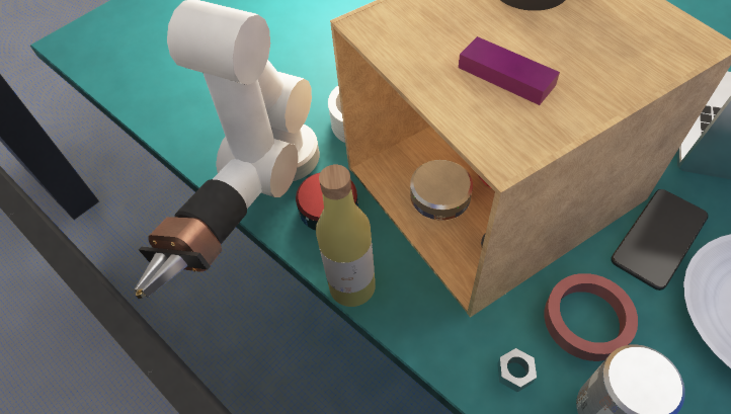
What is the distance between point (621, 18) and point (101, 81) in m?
0.825

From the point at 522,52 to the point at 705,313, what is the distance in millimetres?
387

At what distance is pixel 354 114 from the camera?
0.744 m

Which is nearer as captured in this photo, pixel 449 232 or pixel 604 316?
pixel 604 316

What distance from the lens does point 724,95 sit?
2.820ft

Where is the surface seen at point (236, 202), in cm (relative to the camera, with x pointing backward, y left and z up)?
(-67.0, 15.5, 0.5)

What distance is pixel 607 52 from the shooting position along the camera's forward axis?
1.851 ft

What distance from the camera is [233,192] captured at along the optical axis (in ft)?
2.197

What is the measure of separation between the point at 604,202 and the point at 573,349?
0.586 ft

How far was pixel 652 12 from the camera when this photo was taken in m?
0.595

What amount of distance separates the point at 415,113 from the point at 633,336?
0.411 m

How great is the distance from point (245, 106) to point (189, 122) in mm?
306

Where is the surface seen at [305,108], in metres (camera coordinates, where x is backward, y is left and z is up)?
(-0.757, 0.082, 0.134)

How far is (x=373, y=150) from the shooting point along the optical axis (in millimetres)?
824

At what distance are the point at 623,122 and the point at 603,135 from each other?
0.080ft

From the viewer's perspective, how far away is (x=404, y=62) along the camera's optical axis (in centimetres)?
57.2

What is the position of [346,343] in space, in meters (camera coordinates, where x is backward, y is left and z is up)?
(-1.347, 0.045, -0.329)

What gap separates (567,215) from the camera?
0.620 meters

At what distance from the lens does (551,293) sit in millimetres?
676
